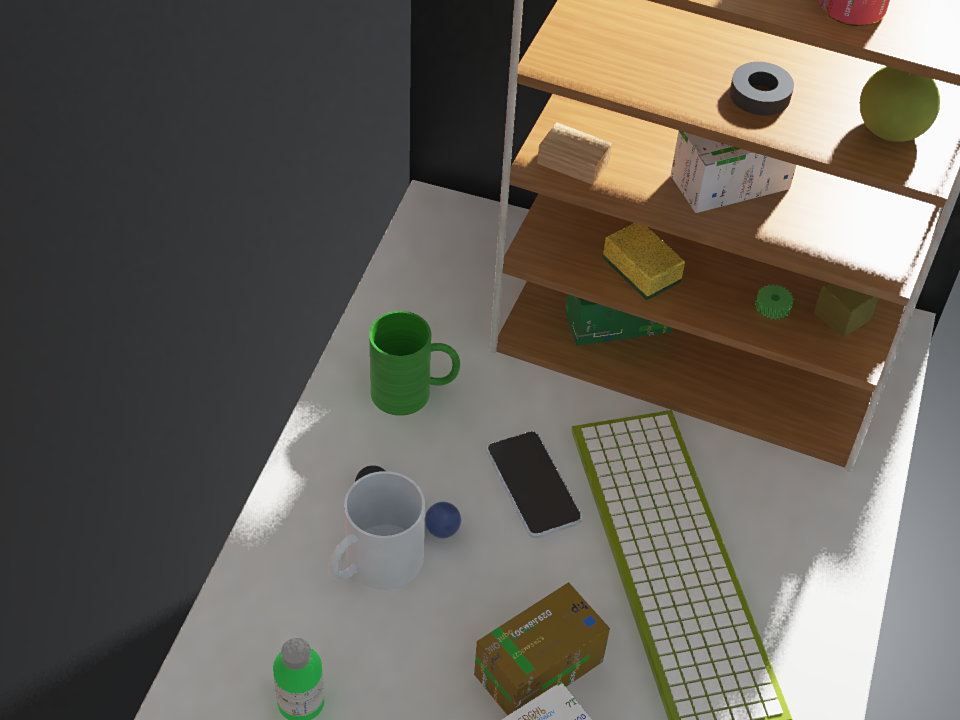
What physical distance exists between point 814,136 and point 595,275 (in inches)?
14.31

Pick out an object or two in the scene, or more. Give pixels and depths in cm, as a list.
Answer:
- gear (774, 301): 182.7 cm
- box (541, 649): 163.0 cm

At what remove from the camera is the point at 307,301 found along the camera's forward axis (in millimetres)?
3082

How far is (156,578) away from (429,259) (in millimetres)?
907

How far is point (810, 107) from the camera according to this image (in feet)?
5.327

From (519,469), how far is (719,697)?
0.371 metres

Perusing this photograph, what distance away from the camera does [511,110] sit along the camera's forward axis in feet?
5.496

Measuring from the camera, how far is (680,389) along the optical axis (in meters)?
1.947

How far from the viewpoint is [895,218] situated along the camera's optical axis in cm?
173.5

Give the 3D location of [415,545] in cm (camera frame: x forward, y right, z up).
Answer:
(171.7, -7.2, -20.7)

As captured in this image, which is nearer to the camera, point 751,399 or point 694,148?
point 694,148

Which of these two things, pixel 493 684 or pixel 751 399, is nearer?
pixel 493 684

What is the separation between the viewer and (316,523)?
5.940 ft

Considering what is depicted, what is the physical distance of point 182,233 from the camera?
3.189 metres

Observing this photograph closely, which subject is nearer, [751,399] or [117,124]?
[751,399]

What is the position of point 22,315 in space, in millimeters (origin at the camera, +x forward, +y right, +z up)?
(3028, -901, 88)

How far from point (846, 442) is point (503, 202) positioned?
52.7 centimetres

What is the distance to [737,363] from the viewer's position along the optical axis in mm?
1979
